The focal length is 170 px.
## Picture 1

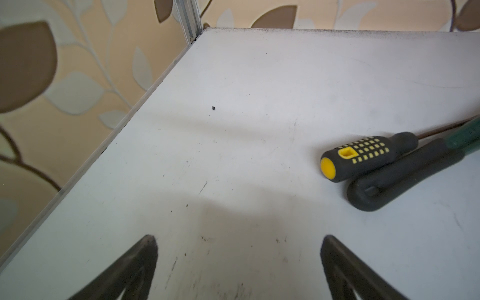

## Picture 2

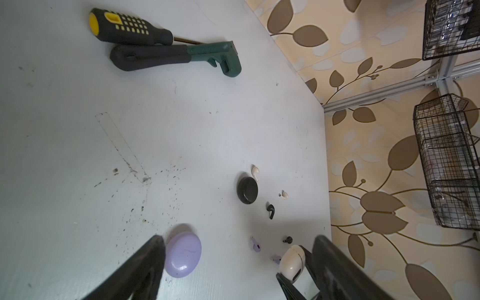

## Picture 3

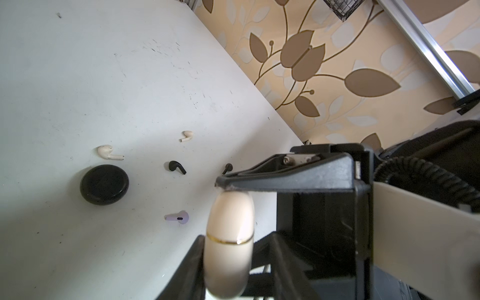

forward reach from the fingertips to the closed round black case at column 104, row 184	4 inches.
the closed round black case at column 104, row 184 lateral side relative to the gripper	Left.
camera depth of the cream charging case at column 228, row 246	3 inches.
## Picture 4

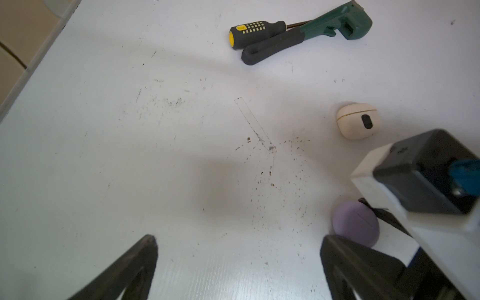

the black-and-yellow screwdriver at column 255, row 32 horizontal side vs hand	Right.
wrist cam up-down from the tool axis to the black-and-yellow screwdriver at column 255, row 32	Up: 5 inches.
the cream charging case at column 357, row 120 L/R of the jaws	Right.
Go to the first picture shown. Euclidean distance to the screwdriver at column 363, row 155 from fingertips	5 inches.
